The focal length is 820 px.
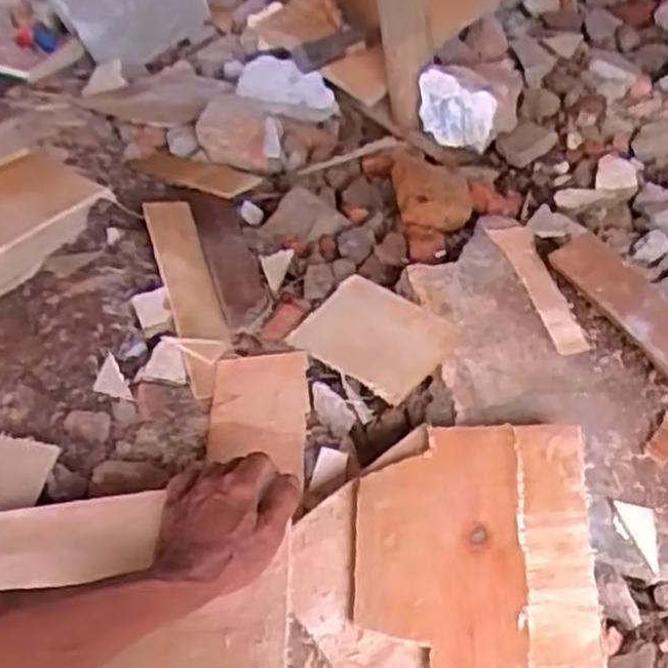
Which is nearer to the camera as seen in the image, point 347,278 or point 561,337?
point 561,337

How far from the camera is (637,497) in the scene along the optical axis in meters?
0.73

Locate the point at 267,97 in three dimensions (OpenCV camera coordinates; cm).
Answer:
(-9.6, -34.5, 124.9)

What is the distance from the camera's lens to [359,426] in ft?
2.67

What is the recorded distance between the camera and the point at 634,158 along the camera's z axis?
108.0 cm

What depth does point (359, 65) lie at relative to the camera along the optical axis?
1.26 meters

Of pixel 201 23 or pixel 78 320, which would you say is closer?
pixel 78 320

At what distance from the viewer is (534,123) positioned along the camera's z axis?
3.874ft

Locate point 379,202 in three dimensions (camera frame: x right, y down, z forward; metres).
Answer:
(0.060, -0.168, 1.076)

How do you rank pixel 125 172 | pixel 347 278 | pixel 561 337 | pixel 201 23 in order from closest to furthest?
pixel 561 337 → pixel 347 278 → pixel 125 172 → pixel 201 23

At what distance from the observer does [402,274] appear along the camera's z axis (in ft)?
3.10

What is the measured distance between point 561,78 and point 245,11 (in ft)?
1.70

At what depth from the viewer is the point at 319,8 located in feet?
4.22

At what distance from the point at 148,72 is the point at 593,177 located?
0.73m

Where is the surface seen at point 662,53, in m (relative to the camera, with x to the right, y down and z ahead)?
(0.485, -0.411, 1.214)

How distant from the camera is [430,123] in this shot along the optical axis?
119.9 centimetres

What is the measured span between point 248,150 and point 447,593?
27.55 inches

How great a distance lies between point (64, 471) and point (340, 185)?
0.52 m

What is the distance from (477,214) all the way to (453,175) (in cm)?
8.7

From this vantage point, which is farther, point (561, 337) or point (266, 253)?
point (266, 253)

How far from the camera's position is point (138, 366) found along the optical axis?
0.90m

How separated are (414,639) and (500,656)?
0.07 m

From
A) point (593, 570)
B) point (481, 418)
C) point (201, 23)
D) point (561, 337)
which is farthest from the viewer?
point (201, 23)
